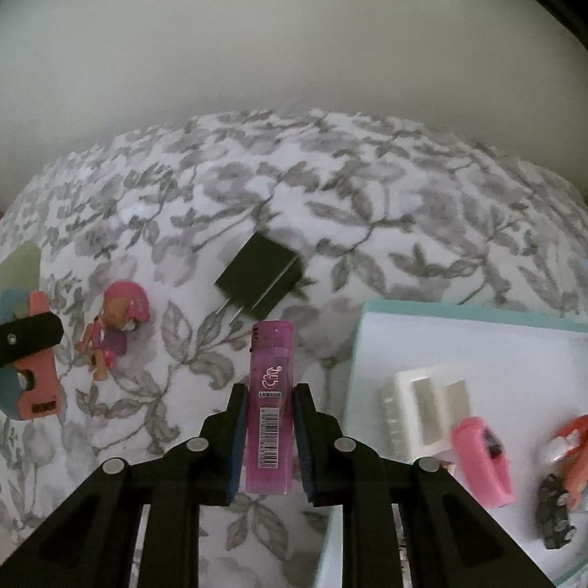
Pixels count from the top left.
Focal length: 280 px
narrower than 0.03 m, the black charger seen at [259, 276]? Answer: no
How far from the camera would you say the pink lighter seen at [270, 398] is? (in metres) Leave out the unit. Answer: 0.114
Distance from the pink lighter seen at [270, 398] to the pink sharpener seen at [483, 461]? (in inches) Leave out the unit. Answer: 4.5
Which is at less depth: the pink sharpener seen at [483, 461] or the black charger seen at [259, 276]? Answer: pink sharpener
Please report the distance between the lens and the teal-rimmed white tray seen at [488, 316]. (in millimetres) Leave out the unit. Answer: 141
